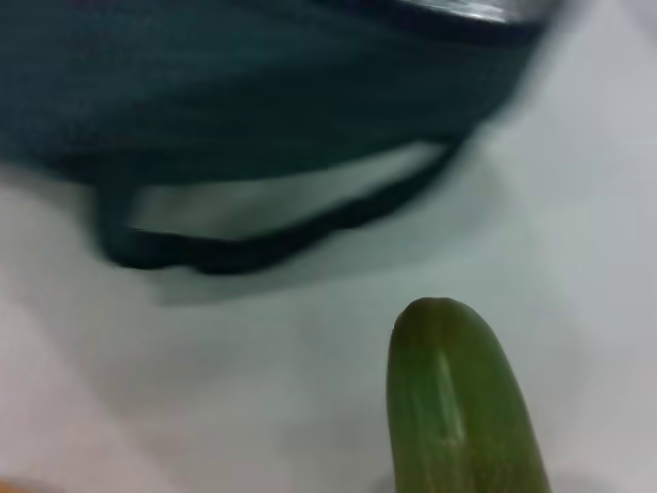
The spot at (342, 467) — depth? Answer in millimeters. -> 244 millimeters
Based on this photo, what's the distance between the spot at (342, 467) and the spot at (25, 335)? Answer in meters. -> 0.133 meters
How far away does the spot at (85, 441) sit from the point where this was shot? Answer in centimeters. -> 22.9 centimeters
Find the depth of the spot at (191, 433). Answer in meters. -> 0.237 meters
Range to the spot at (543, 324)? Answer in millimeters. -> 301 millimeters
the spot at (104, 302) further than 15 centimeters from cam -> yes
